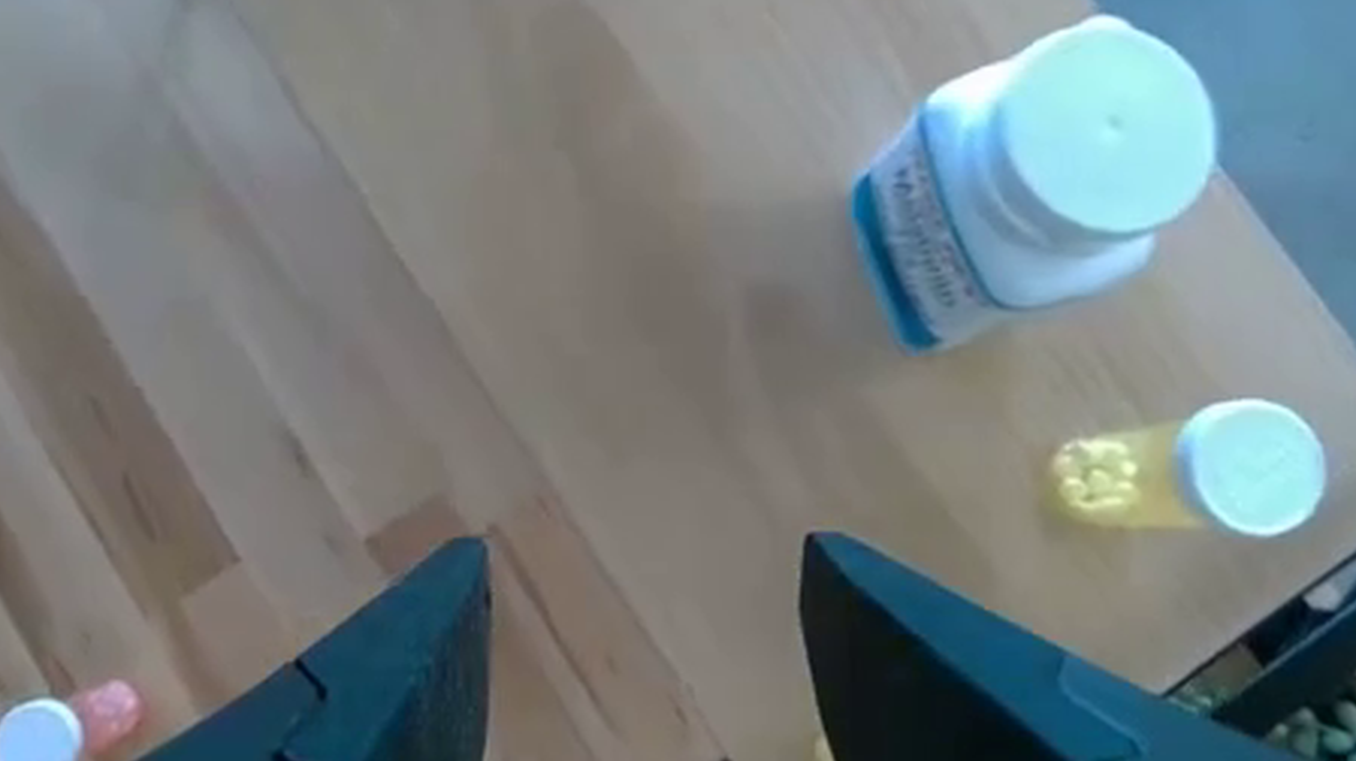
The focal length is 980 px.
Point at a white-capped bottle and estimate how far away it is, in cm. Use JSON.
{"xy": [1049, 158], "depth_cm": 17.1}
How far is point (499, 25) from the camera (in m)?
0.254
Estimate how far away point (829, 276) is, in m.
0.251
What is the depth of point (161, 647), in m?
0.376
